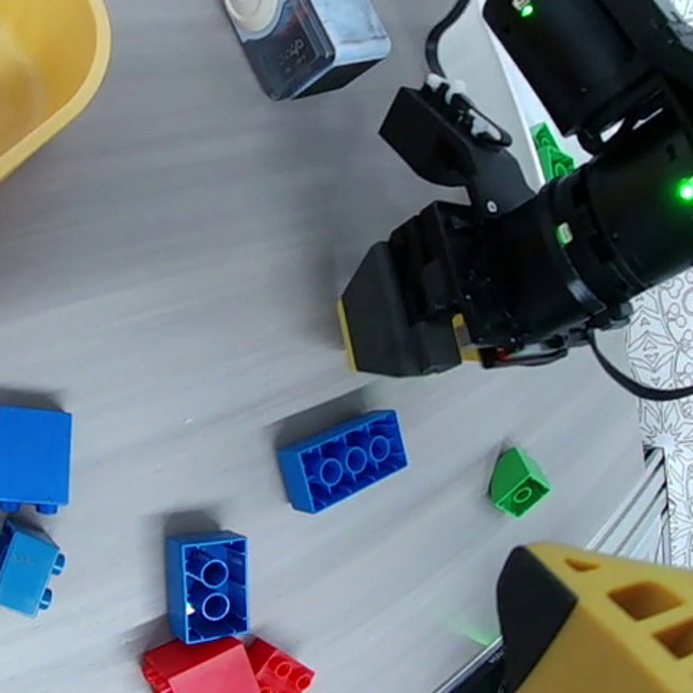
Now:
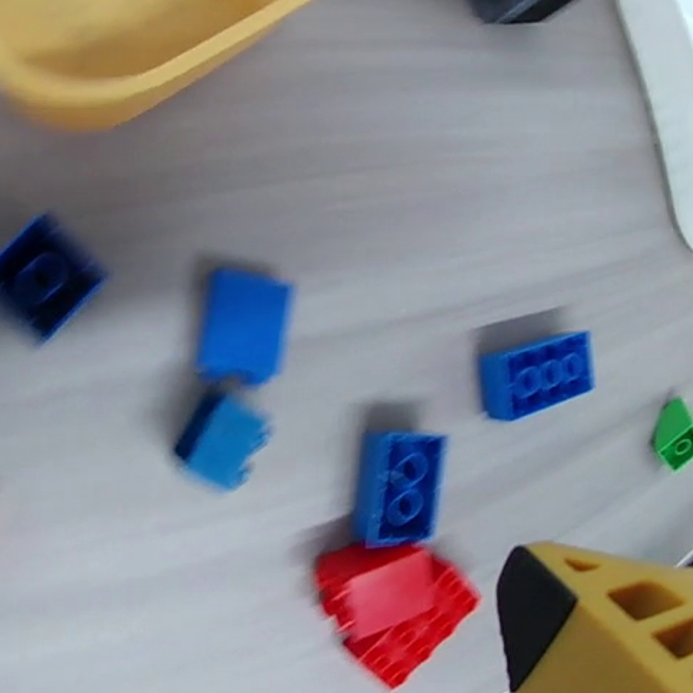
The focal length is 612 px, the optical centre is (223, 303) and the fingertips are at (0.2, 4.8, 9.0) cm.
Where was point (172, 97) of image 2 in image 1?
out of view
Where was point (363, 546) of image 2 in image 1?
[183, 642]
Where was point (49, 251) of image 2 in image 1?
out of view
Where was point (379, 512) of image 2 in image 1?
[189, 615]
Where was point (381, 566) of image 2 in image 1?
[201, 662]
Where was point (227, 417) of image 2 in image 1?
[22, 548]
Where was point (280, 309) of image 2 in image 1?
[65, 436]
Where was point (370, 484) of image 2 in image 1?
[177, 589]
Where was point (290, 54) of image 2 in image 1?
[67, 164]
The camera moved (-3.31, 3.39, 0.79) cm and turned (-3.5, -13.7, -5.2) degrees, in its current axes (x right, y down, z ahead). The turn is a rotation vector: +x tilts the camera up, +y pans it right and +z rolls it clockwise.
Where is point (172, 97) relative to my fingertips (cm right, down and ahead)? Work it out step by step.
Same point in image 1: out of view, so can't triangulate
Depth by eye ≈ 25.0 cm
Right of the camera ≈ -2.2 cm
Down from the camera ≈ -8.8 cm
Offset = (right, down, depth) - fingertips = (-2.2, -8.8, 25.0) - (0.2, 4.8, 9.0) = (-2.4, -13.6, 16.0) cm
If I closed now, would that point be between the fingertips? no
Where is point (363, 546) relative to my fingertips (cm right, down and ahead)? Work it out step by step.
Same point in image 1: (183, 642)
Lens distortion: too large to triangulate
Depth by eye ≈ 24.8 cm
Right of the camera ≈ 6.2 cm
Down from the camera ≈ 10.7 cm
Offset = (right, down, depth) - fingertips = (6.2, 10.7, 24.8) - (0.2, 4.8, 9.0) = (6.0, 5.9, 15.8) cm
If I closed now, would that point be between the fingertips? no
